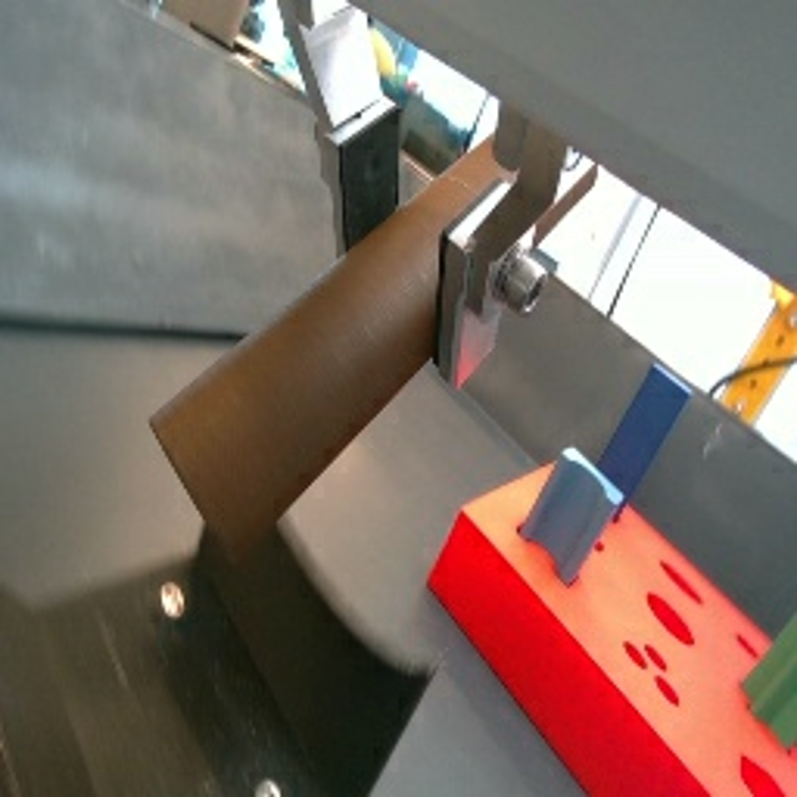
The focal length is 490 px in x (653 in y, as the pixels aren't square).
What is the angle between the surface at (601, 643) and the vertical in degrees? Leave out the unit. 88
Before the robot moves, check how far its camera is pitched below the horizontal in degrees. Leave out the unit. 20
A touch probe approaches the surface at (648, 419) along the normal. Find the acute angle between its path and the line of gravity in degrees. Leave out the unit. 89
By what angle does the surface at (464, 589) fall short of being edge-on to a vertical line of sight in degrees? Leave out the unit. 1
